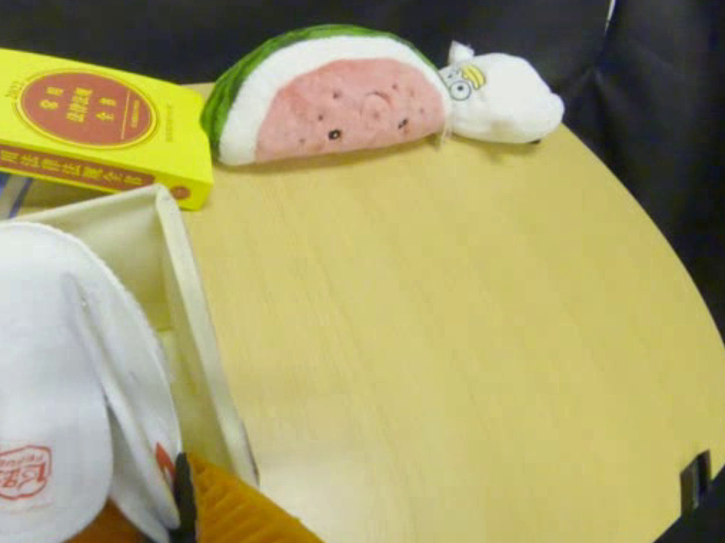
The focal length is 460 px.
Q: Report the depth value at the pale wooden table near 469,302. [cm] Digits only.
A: 42.1
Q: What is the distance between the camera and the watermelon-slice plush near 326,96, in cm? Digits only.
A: 41.7
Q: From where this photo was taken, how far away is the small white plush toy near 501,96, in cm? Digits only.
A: 54.7
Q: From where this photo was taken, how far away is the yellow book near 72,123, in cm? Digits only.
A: 32.0
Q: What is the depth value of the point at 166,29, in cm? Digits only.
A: 53.5
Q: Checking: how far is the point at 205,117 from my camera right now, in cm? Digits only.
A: 42.1
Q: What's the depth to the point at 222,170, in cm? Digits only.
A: 44.3
